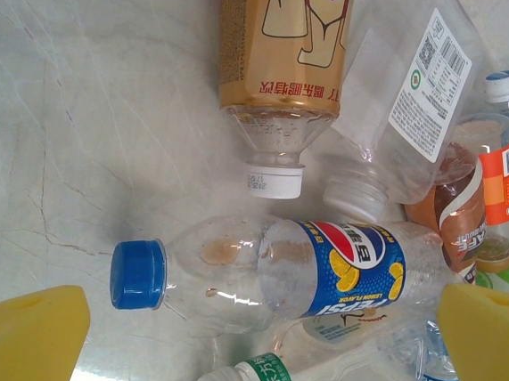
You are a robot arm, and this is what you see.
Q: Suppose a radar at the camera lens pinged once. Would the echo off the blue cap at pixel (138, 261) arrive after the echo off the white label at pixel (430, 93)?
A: no
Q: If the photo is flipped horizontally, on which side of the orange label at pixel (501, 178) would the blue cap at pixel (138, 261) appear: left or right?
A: right
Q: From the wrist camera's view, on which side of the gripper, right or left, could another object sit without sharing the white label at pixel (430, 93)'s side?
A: left
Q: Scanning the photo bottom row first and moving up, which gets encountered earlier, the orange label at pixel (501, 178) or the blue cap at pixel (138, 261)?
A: the blue cap
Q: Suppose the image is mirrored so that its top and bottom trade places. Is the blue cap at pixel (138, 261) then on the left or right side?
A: left
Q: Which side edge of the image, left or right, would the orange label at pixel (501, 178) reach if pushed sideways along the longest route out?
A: left
